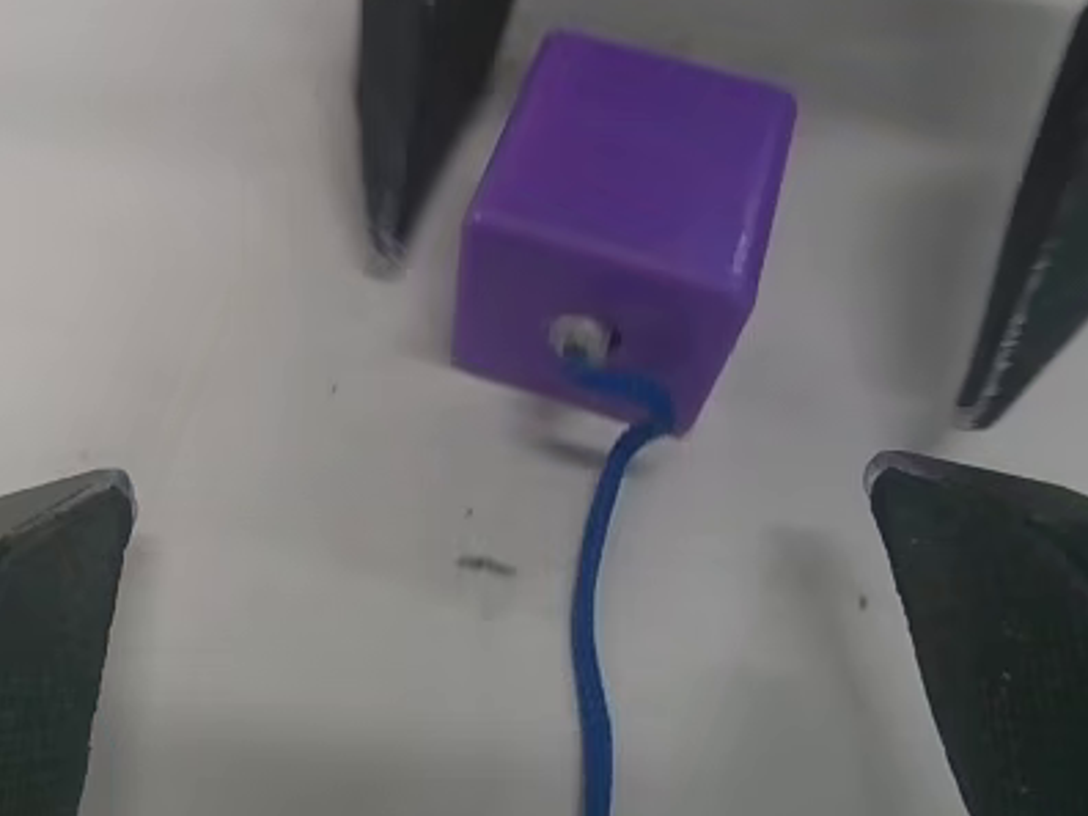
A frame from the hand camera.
the purple block width, estimated - 2.8 cm
the purple block depth from viewpoint - 10.6 cm
